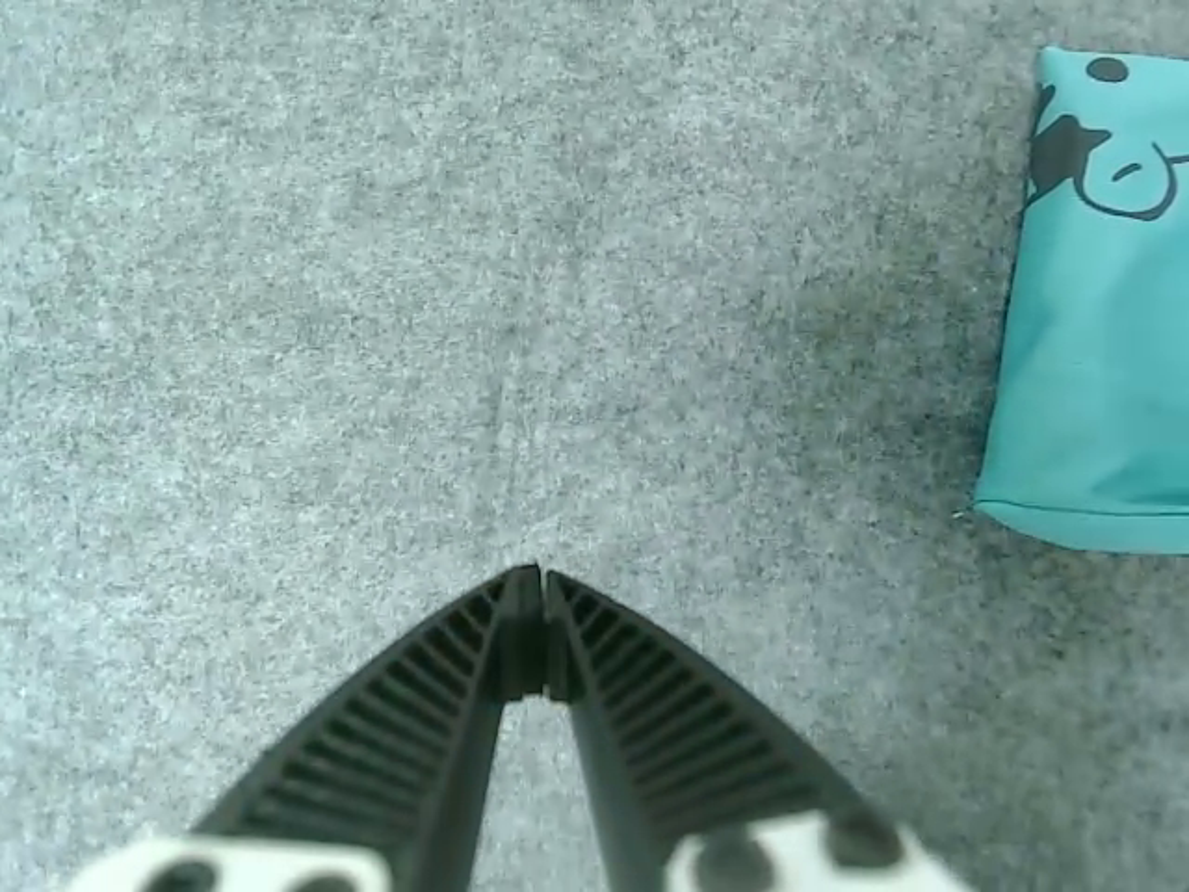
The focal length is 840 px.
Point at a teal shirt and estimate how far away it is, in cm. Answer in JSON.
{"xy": [1098, 316], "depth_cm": 22.9}
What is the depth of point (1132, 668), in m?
0.25
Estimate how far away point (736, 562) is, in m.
0.27
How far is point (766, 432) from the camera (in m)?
0.27
